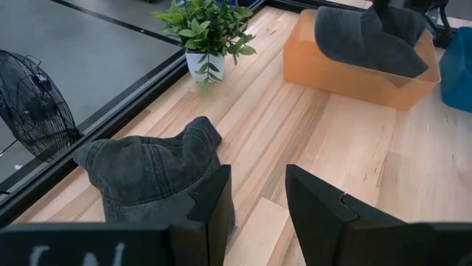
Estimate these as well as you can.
the bin located at (346, 74) distance along gripper axis:
0.317 metres
gripper centering move for the bin located at (346, 74):
0.173 metres to the right, 0.015 metres up
